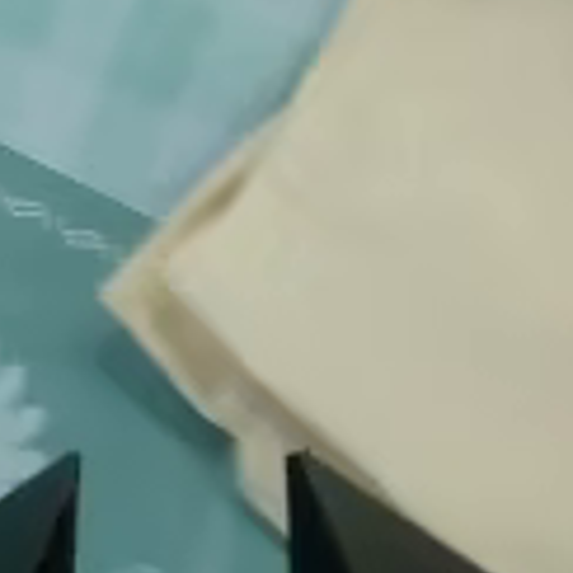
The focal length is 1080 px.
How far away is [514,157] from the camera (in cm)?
30.1

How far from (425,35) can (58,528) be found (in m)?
0.197

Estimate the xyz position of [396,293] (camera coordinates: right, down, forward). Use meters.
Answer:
(0.030, 0.002, 0.298)

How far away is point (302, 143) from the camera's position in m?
0.308

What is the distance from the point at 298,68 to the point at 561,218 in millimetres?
100

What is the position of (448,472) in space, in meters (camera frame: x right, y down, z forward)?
(0.042, 0.048, 0.287)

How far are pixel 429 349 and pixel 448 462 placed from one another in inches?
1.17

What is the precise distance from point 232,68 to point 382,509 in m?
0.219

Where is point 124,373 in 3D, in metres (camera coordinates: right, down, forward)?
(-0.057, 0.031, 0.374)

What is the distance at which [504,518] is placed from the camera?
0.934 ft

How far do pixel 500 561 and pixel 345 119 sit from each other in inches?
4.97

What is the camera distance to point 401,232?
0.995 feet

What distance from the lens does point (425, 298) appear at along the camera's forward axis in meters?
0.297

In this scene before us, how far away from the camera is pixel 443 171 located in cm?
30.5

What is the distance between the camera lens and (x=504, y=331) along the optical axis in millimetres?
292

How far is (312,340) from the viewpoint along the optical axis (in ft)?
0.974

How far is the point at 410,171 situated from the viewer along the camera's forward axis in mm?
307

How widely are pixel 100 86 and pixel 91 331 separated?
0.293ft
